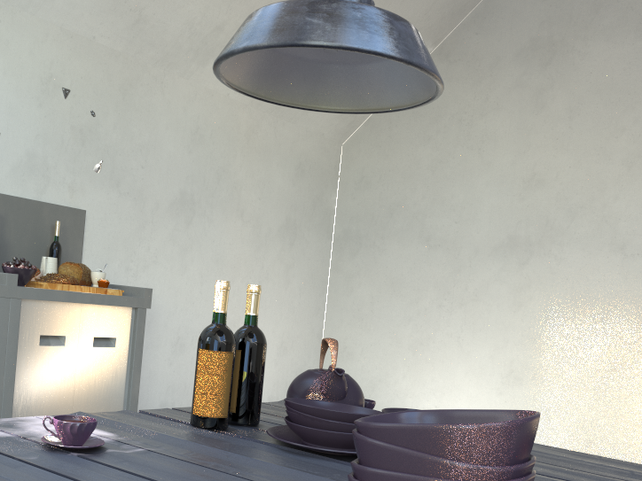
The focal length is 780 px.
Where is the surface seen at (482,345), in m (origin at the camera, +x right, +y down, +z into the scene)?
(1.09, 0.71, 5.32)

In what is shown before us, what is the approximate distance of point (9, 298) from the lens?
3092 mm

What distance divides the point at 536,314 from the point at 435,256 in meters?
0.82

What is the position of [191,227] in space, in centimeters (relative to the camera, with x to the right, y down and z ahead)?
(-80, -8, 479)

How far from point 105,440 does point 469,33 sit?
15.8 ft

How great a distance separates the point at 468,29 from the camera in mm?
5697

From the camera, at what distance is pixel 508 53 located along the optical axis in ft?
18.1

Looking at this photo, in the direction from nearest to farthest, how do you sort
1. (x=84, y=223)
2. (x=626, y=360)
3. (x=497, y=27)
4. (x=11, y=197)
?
(x=11, y=197), (x=84, y=223), (x=626, y=360), (x=497, y=27)

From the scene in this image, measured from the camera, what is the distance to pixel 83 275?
3.63 m

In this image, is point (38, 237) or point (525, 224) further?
point (525, 224)

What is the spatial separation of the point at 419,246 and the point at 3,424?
4.39 m

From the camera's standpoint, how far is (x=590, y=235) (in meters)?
5.04

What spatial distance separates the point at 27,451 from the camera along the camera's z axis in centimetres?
130

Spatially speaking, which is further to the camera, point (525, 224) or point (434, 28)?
point (434, 28)

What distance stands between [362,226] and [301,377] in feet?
13.1

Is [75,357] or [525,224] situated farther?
[525,224]

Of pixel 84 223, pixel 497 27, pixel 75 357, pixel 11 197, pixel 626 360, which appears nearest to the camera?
pixel 75 357

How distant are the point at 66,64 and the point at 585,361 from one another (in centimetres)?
349

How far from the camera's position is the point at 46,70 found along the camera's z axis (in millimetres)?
3907

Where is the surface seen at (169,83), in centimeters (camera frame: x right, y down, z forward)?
(-88, -91, 462)

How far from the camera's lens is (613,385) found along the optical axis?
483 centimetres

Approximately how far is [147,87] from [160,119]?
7.6 inches

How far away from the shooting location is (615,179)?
5004 millimetres
